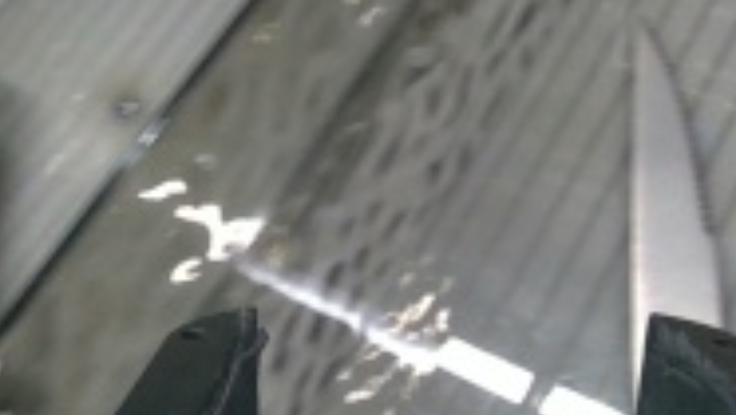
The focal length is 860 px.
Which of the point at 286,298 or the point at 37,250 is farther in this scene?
the point at 37,250

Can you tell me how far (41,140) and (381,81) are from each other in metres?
0.144

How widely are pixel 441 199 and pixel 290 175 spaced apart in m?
0.080

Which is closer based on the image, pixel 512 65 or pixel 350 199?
pixel 350 199

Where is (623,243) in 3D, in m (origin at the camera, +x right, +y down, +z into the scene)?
(0.066, 0.010, 0.225)

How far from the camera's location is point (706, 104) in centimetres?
24.1

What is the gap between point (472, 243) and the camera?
0.763 feet

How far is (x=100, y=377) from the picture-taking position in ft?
0.618

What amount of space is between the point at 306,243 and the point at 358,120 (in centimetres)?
2.7

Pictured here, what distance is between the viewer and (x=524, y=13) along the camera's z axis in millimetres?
240

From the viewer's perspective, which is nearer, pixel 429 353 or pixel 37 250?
pixel 429 353

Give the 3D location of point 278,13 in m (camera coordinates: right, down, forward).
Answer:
(-0.020, -0.042, 0.196)

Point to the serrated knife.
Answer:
(670,235)

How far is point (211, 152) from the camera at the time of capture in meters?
0.193

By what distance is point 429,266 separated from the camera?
231 millimetres

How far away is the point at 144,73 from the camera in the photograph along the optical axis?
0.286 metres

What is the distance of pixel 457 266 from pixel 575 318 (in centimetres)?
3.4

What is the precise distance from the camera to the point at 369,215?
0.202 meters
